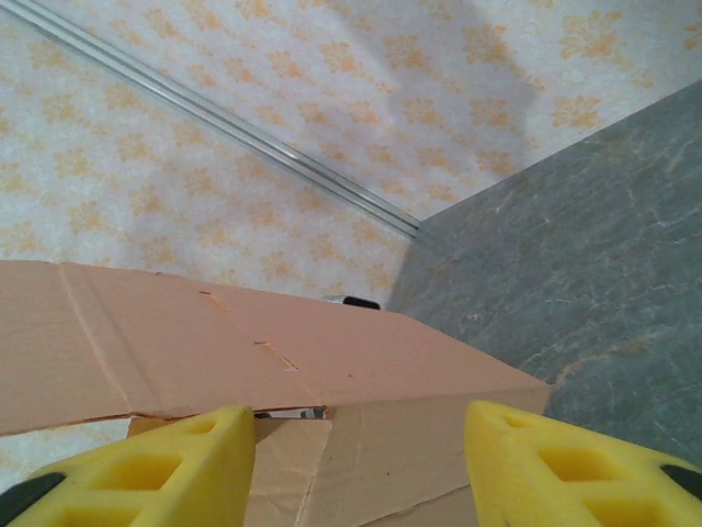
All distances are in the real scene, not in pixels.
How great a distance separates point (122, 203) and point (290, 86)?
34.3cm

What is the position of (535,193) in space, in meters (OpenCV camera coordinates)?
(0.220, -0.081, 0.521)

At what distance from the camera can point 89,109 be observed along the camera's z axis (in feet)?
2.342

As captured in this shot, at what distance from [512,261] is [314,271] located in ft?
1.300

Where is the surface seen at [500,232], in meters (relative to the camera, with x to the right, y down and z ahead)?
(0.188, -0.036, 0.554)

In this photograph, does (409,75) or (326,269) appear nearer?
(409,75)

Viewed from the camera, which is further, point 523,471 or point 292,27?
point 292,27

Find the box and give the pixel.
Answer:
(329, 351)

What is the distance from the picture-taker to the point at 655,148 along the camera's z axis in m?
0.379

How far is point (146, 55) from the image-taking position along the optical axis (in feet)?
2.319

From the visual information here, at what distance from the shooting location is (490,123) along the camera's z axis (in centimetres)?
52.7

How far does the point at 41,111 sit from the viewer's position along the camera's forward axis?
691mm

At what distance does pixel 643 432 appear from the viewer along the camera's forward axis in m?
0.274

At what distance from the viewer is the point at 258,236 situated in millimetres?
773

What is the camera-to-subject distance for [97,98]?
72.0 centimetres

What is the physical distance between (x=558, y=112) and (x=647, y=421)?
0.331 metres

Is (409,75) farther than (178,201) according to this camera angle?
No

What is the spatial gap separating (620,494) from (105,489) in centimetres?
7.4
